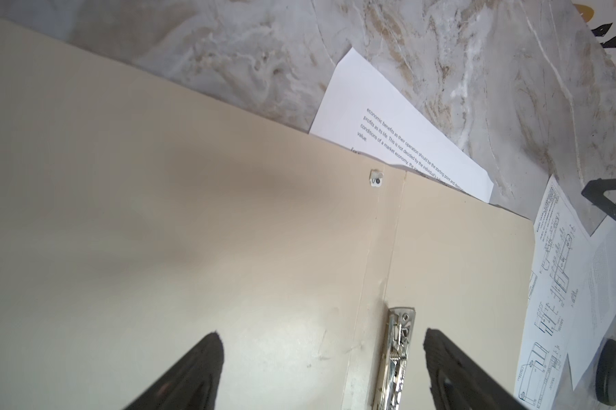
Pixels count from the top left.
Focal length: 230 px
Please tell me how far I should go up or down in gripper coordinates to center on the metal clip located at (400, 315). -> Down by 7.1 centimetres.
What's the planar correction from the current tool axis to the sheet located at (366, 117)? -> Right by 3.5 centimetres / up by 7.1 centimetres.
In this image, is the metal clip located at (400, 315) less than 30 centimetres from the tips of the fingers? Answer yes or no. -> Yes.
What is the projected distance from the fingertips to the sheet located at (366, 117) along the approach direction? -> 12.5 centimetres.
